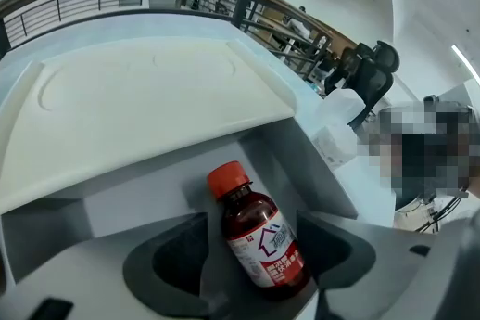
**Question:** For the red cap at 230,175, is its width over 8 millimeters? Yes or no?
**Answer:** yes

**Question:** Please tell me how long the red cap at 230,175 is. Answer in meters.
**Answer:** 0.028

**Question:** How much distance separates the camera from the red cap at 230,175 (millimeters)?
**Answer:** 95

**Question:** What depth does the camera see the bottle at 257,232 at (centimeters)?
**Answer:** 7.8

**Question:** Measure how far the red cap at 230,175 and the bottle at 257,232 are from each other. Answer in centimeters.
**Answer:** 4.1

